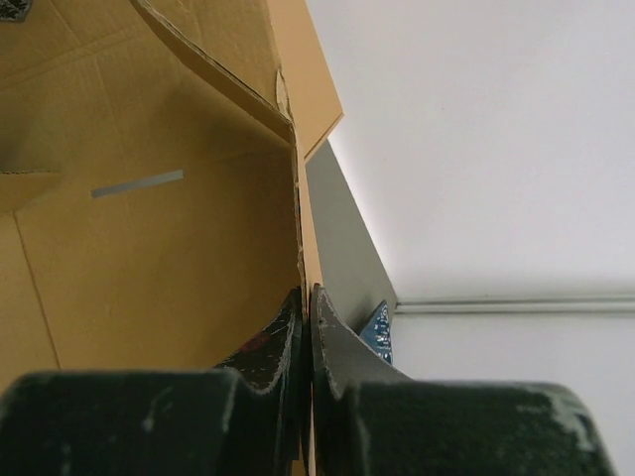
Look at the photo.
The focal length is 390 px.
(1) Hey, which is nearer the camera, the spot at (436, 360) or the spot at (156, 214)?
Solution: spot at (156, 214)
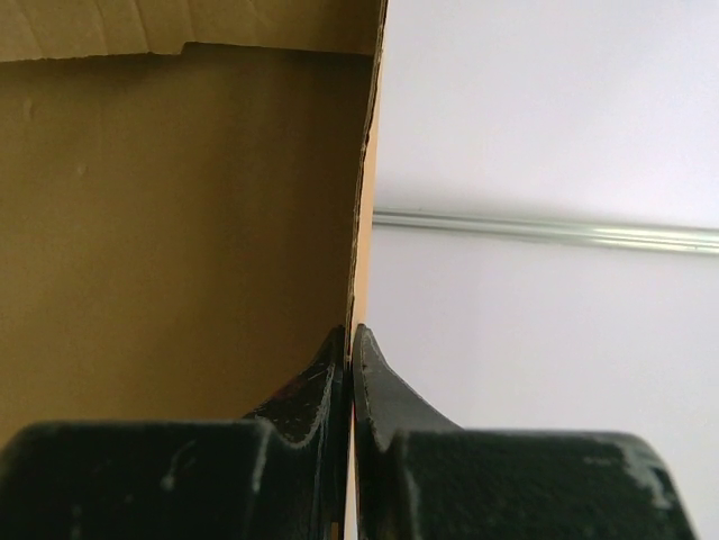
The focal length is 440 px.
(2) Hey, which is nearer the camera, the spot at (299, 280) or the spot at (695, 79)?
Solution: spot at (299, 280)
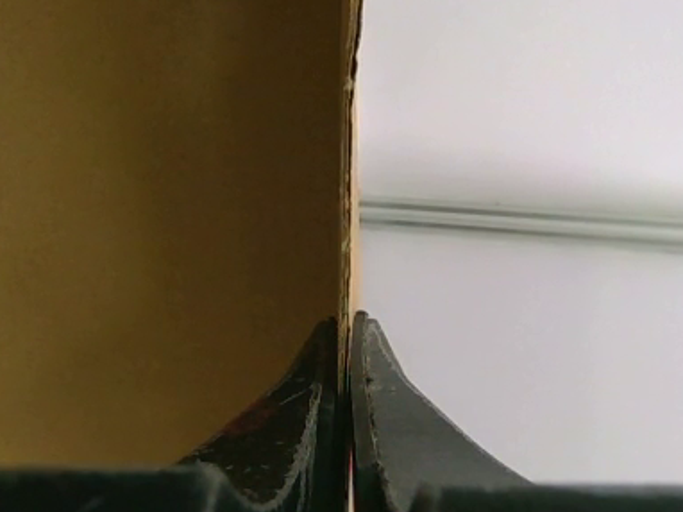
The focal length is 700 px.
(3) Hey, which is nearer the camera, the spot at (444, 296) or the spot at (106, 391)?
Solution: spot at (106, 391)
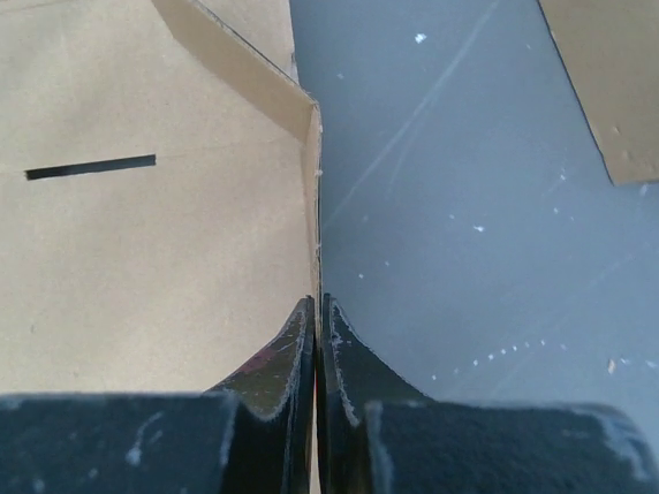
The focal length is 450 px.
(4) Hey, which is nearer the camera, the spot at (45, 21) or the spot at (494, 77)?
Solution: spot at (45, 21)
